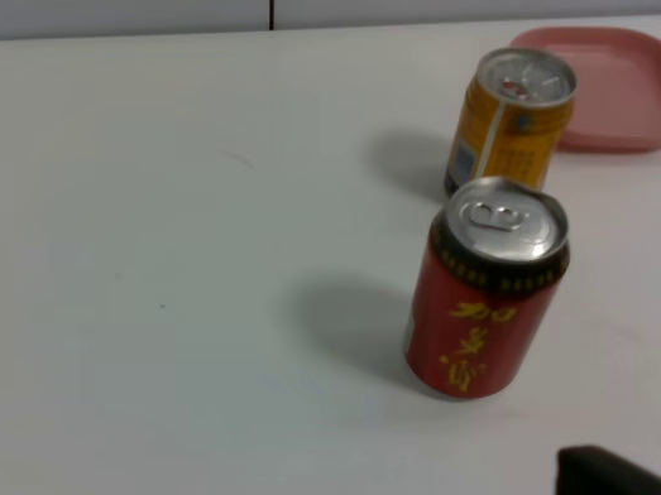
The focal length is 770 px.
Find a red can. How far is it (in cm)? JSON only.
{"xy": [497, 251], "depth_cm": 36.0}
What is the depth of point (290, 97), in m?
0.640
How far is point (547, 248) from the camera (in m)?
0.360
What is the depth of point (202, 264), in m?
0.516
